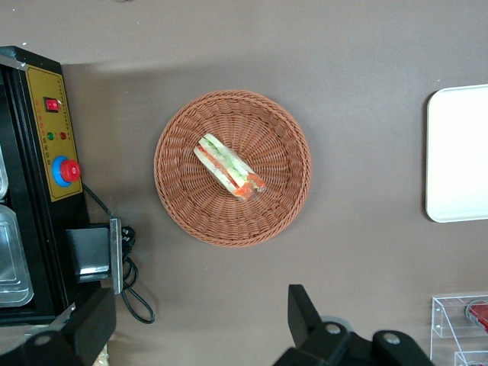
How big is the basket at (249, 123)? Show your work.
Real size: about 29.3 cm
Edge pixels: (154, 168), (310, 168)
Size in pixels = 310 - 154 = 156 px
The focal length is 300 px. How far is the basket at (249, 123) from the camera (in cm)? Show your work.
Depth = focal length * real size / size in pixels = 300 * 29.3 / 156 = 56.3 cm
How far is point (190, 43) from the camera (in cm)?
56.7
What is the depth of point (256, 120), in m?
0.58
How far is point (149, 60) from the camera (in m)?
0.57
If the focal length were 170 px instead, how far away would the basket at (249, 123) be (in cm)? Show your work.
Depth = focal length * real size / size in pixels = 170 * 29.3 / 156 = 31.9 cm
